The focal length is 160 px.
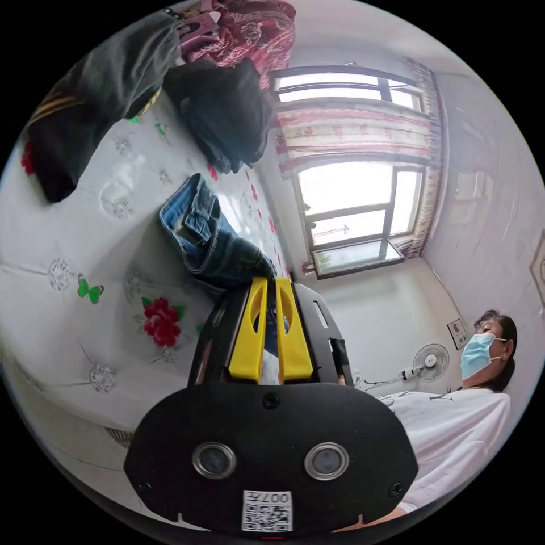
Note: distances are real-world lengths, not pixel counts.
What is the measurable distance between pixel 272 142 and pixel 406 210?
2.421 m

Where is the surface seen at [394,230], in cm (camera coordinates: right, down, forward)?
(217.4, -84.5, 236.7)

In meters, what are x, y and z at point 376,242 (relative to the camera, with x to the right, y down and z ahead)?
(1.839, -0.624, 2.518)

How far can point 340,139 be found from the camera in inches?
48.21

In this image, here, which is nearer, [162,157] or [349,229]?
[162,157]

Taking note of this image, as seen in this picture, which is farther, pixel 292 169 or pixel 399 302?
pixel 399 302

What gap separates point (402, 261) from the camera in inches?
80.57

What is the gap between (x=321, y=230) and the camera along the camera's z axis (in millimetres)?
2404

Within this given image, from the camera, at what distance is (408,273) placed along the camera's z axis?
2256 millimetres

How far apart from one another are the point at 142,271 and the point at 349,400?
0.276 metres

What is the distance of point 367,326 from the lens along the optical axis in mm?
1995

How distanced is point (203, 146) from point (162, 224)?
0.379 metres

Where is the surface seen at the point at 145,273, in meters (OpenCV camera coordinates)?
(-0.198, -0.005, 0.196)

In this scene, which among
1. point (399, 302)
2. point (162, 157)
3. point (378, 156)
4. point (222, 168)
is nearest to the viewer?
point (162, 157)

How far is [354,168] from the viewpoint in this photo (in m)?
1.643

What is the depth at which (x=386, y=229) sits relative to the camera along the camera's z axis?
91.48 inches

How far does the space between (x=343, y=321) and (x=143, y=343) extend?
92.01 inches

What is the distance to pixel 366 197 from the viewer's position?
1966 millimetres

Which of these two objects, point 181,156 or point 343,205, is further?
point 343,205

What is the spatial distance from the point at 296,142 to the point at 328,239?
5.321ft

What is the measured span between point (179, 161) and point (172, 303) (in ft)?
1.142

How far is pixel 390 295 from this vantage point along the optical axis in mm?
2139

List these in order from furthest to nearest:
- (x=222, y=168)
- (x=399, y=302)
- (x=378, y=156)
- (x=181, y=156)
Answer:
(x=399, y=302)
(x=378, y=156)
(x=222, y=168)
(x=181, y=156)
